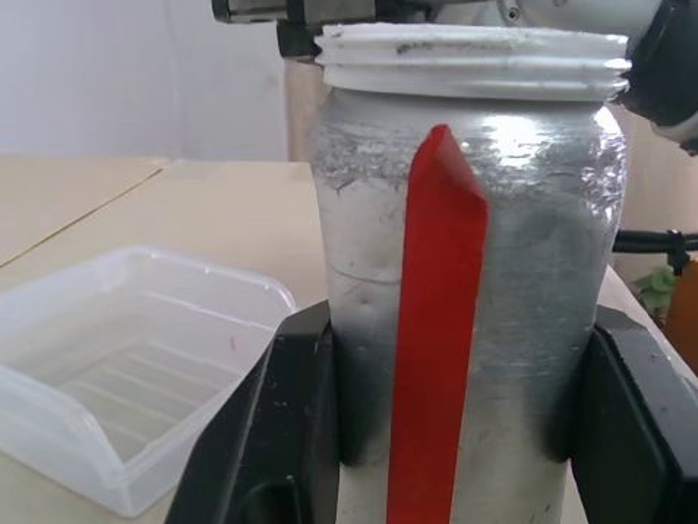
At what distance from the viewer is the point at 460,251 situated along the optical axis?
0.216 ft

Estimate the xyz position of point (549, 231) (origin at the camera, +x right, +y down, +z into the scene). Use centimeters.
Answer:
(2.4, -0.4, 6.7)

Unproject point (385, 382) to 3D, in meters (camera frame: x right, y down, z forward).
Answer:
(0.005, 0.017, 0.078)

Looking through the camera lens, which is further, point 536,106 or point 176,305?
point 176,305

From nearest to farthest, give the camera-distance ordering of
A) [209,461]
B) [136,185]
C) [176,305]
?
[209,461], [176,305], [136,185]

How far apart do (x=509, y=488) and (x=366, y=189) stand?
0.047 metres

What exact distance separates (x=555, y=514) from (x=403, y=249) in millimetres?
53

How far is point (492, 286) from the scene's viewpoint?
0.224 ft

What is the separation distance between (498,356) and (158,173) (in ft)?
1.973

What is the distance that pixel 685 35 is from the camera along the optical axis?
0.232 meters

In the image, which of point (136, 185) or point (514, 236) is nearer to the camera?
point (514, 236)

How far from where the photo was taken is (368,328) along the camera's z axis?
0.253ft

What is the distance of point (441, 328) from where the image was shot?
69mm

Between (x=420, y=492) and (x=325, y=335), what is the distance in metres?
0.026

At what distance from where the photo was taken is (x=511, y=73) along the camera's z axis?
2.57 inches

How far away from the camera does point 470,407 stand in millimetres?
74

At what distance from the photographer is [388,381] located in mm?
77

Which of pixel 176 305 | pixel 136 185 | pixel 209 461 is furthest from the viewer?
pixel 136 185

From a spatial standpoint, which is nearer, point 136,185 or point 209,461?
point 209,461

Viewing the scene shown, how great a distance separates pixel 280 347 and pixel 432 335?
22 mm

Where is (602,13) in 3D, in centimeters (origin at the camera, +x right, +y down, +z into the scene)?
(10.5, -10.3, 23.3)

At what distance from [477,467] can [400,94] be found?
5.1 cm

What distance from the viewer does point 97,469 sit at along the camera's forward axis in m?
0.184
